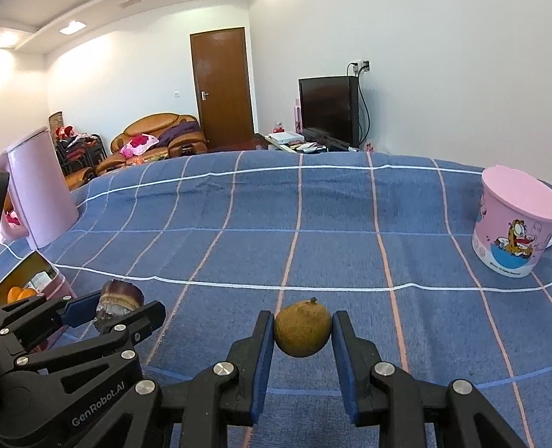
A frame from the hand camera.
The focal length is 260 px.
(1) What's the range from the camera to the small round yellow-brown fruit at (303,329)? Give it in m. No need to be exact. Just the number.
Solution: 0.10
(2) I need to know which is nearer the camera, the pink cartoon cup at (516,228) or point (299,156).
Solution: pink cartoon cup at (516,228)
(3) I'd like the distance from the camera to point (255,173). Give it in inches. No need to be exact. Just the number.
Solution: 13
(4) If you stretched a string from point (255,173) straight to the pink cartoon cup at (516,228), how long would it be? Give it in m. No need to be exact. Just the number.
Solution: 0.30
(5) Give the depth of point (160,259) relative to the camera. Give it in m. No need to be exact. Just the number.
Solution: 0.27
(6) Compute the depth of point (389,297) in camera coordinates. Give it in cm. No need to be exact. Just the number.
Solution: 19
